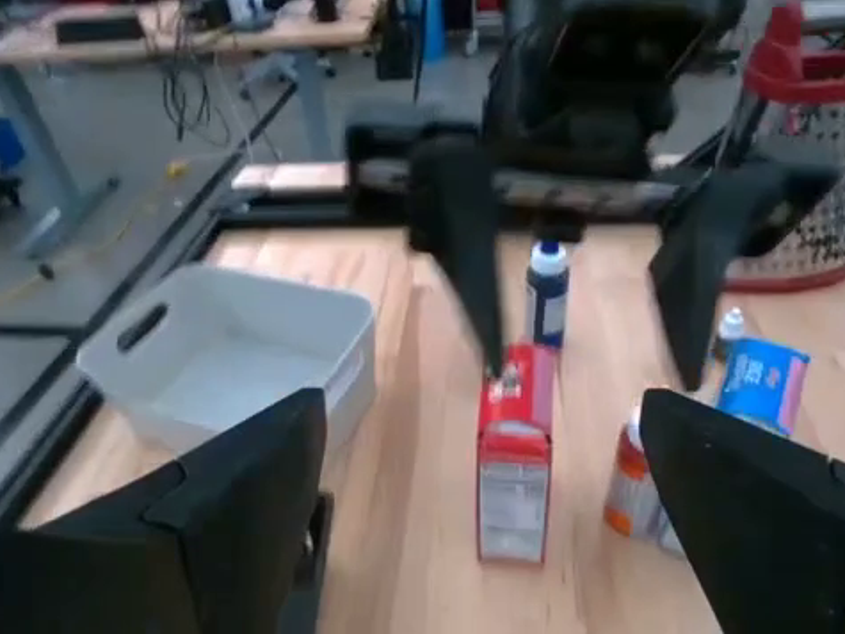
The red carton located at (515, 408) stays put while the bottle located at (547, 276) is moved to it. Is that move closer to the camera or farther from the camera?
closer

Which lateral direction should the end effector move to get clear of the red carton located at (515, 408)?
left

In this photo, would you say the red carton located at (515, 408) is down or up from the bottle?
down

